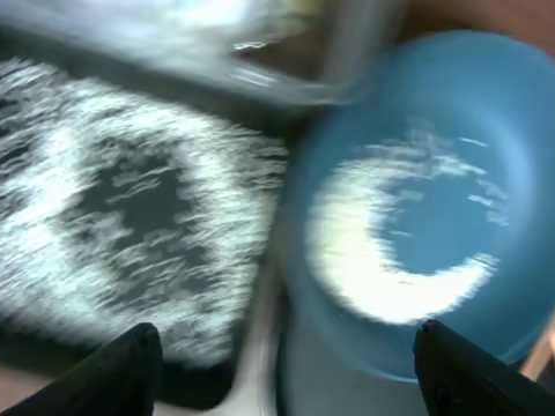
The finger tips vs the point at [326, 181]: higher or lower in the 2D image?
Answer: The finger tips are lower in the 2D image.
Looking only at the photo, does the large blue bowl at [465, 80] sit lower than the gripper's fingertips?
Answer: No.
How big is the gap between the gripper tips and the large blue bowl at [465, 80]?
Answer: The gap is 203 millimetres.
